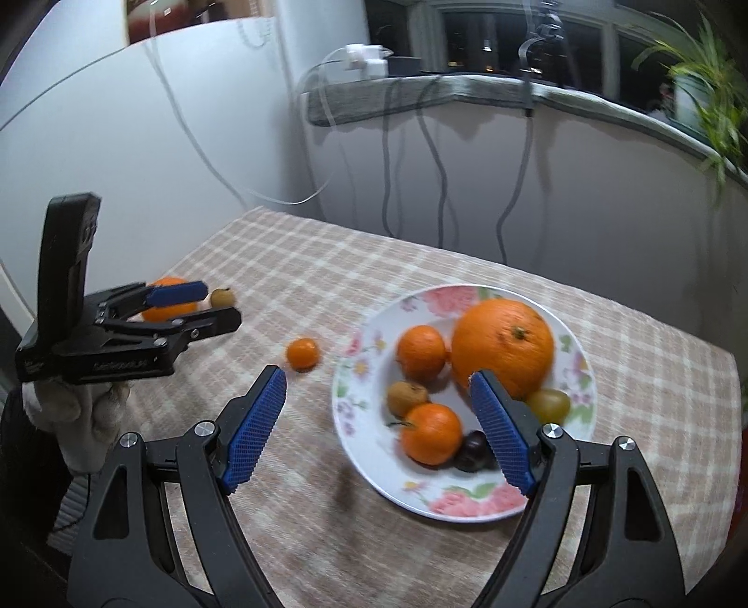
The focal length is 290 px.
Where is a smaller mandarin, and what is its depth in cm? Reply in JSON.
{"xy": [302, 353], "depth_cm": 22.3}
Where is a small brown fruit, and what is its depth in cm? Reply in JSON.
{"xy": [403, 395], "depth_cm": 17.5}
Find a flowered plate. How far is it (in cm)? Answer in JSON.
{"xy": [450, 495], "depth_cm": 12.6}
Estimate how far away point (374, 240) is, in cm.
35.7
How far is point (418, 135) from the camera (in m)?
0.418
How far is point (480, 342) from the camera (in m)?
0.159
